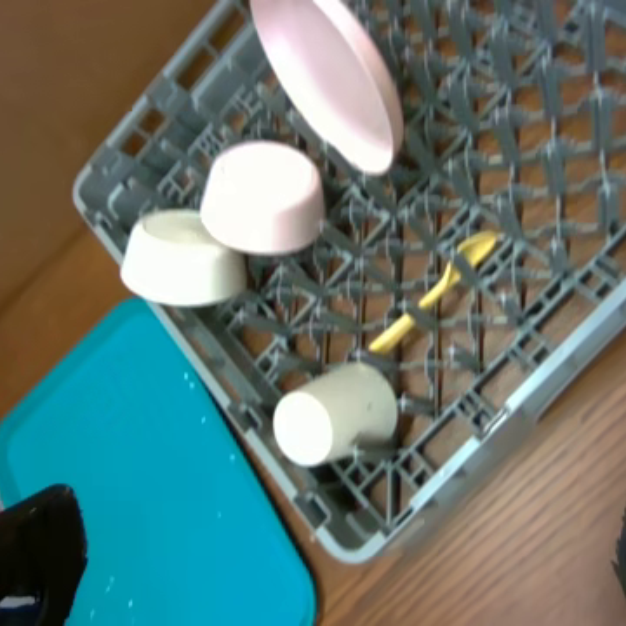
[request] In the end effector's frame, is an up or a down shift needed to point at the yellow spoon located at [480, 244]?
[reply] Down
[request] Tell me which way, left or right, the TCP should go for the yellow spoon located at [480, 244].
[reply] Right
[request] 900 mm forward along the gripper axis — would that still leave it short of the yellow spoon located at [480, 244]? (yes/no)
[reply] No
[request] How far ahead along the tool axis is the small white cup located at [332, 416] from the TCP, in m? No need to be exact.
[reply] 0.28 m
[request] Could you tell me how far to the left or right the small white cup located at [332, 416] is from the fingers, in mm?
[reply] Left by 15 mm
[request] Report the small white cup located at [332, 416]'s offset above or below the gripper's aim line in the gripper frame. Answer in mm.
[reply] Down by 177 mm
